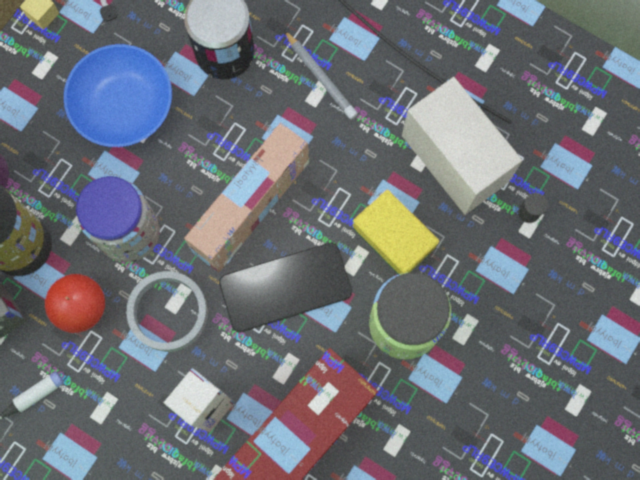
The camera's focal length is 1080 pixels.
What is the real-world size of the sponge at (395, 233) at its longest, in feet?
0.3 ft
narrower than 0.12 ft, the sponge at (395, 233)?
no
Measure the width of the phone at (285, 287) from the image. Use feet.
0.2 ft
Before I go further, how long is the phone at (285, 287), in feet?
0.5 ft
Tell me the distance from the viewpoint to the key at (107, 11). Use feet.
4.4 ft
